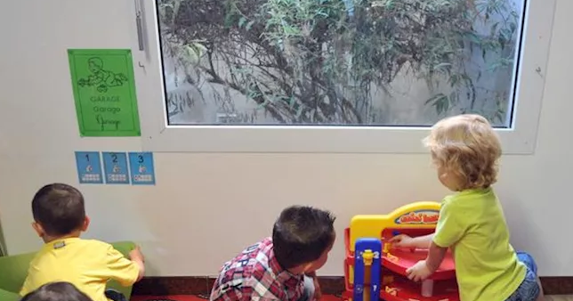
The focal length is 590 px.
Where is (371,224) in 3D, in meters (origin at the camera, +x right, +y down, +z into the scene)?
(0.32, 0.28, 2.19)

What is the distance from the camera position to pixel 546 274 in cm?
245

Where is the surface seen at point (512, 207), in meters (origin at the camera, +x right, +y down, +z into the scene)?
(0.94, 0.24, 2.37)

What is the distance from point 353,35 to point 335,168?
0.53 meters

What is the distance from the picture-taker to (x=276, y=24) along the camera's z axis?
2.35m

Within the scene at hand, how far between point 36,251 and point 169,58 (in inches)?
37.1

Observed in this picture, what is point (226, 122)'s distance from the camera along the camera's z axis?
2405 mm

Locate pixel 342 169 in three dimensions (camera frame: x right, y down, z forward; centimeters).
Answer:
(23, 8, 236)

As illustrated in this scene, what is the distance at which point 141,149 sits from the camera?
2.37m

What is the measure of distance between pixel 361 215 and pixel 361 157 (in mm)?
234

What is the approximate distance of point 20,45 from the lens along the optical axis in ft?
7.54

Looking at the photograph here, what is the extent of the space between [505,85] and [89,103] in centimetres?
163

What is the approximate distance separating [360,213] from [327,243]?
73 cm

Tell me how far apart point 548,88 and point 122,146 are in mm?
1675

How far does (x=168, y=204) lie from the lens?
2428 mm

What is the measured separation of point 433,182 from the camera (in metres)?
2.35

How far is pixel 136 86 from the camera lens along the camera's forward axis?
7.56 feet

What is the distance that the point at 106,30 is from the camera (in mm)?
2266
